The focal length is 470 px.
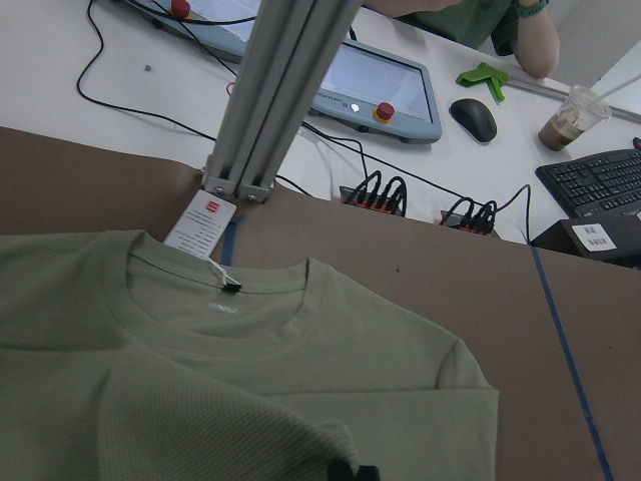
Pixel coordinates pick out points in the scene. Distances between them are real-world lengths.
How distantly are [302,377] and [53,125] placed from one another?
43.5cm

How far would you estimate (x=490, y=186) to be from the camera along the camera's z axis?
83.3 centimetres

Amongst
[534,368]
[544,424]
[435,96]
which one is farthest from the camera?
[435,96]

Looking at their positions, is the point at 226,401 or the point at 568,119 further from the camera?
the point at 568,119

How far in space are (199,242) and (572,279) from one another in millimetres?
471

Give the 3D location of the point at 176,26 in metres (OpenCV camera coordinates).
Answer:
(-0.223, -0.335, 0.719)

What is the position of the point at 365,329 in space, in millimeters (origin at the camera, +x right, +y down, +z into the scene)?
(41, 81, 438)

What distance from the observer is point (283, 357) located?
391 mm

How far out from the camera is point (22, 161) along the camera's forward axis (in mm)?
401

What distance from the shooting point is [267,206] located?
1.563 feet

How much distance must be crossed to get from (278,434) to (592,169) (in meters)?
0.997

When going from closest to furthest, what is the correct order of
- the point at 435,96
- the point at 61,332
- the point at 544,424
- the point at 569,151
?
the point at 61,332, the point at 544,424, the point at 435,96, the point at 569,151

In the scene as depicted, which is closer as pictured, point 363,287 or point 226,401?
point 226,401

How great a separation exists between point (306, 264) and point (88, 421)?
22.4 cm

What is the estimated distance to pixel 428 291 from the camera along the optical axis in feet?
1.627

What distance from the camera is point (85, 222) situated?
1.284ft

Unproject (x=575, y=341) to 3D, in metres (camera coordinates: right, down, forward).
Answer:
(0.294, 0.113, 0.538)

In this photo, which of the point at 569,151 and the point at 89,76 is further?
the point at 569,151

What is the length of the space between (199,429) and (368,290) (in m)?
0.274

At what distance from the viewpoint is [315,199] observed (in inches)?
19.97

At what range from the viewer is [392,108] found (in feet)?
2.524

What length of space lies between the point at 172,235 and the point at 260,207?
96 mm

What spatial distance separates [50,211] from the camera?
386mm
